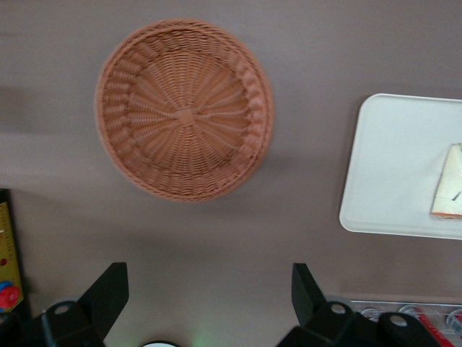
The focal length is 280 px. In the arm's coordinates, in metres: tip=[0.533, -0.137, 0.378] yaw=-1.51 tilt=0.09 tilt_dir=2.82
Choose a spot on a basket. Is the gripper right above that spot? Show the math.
Basket: pixel (184, 109)
Where the gripper would land: (231, 157)
Error right in the image ~ -0.081 m
Error up in the image ~ 0.087 m
Image right, in the arm's axes = (cos(yaw), sin(yaw)) = (cos(-1.51), sin(-1.51)) = (0.061, -0.998)
Image up, in the arm's axes = (-sin(yaw), cos(yaw)) = (0.998, 0.061)
Move = error right * image right + error up * image up = -0.081 * (0.061, -0.998) + 0.087 * (0.998, 0.061) = (0.082, 0.086) m
New position = tip + move = (0.533, -0.137) + (0.082, 0.086) = (0.615, -0.051) m
Distance to move = sqrt(0.082**2 + 0.086**2) = 0.119 m
Lined up (within 0.02 m)? 0.119 >= 0.02, so no
